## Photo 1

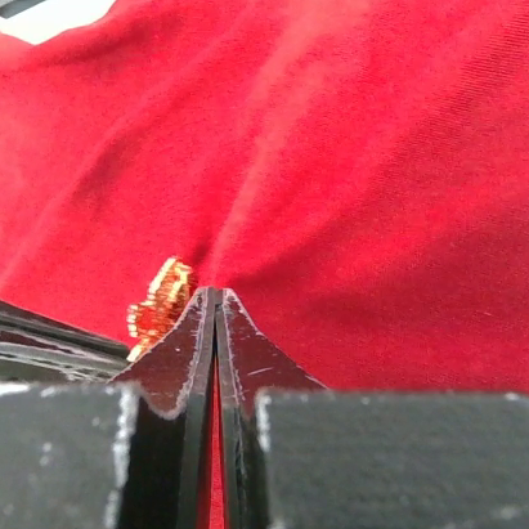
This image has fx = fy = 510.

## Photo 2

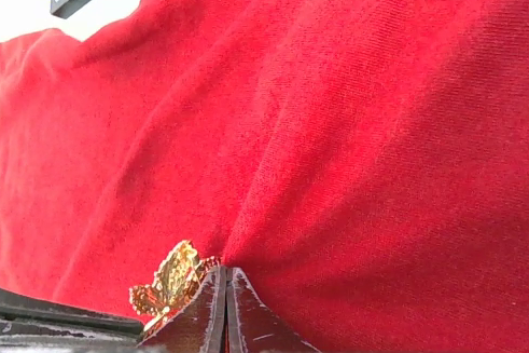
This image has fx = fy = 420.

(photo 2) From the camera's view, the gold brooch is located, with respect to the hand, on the left.
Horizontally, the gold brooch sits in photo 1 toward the left.
